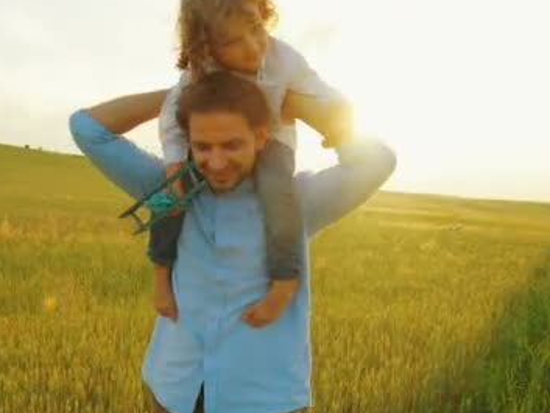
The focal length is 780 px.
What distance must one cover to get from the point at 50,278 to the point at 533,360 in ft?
17.2

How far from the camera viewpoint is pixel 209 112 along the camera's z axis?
221cm

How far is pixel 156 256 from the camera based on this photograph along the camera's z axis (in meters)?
2.48

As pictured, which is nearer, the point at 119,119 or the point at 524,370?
the point at 119,119

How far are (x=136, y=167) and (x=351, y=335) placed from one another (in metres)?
3.73

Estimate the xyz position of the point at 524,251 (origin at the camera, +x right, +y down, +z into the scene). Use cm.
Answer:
(624, 114, 2005)

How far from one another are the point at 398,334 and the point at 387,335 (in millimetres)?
323

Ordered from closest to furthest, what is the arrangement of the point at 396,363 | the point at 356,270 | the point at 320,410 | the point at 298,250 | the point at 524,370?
the point at 298,250
the point at 320,410
the point at 396,363
the point at 524,370
the point at 356,270

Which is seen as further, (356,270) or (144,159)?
(356,270)

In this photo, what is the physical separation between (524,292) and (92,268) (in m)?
5.71

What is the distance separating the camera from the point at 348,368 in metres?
4.73

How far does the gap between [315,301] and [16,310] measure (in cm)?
298

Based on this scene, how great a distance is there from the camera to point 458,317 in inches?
286

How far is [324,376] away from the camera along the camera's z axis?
14.4ft

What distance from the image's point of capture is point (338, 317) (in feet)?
22.4

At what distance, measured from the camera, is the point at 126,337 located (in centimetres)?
536

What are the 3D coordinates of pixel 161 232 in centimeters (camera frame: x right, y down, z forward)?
(-36, 8, 245)

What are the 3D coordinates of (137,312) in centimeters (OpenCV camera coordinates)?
(-116, 89, 649)

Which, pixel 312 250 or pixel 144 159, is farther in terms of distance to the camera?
pixel 312 250

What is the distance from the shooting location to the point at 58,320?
233 inches

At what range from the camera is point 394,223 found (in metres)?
34.2

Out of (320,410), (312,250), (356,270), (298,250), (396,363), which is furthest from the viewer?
(312,250)

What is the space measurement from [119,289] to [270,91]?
21.0 feet
